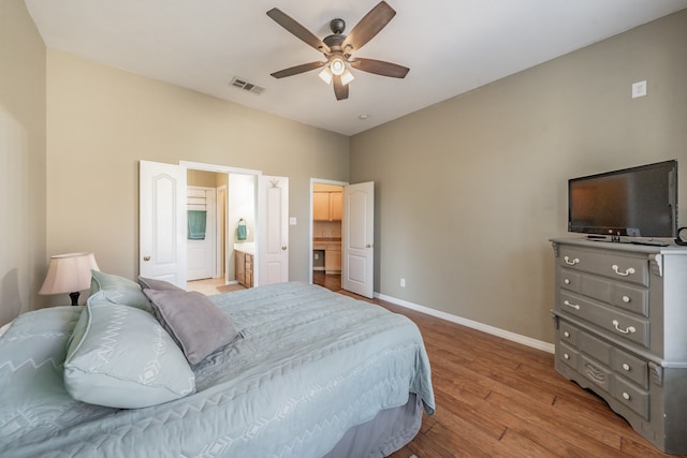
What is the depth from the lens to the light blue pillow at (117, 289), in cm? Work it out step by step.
Edges: (89, 291), (151, 306)
Real size parallel to the image plane ≈ 33.3 cm
Apparent size = √((151 − 89)² + (306 − 291)²) = 64 px
Focal length ≈ 260 px
Depth = focal length × real size ÷ apparent size = 260 × 33.3 ÷ 64 = 135.3 cm
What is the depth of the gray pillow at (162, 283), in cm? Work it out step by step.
Edges: (137, 281), (181, 288)
Real size parallel to the image plane ≈ 26.2 cm
Apparent size = √((181 − 137)² + (288 − 281)²) = 45 px
Depth = focal length × real size ÷ apparent size = 260 × 26.2 ÷ 45 = 151.4 cm
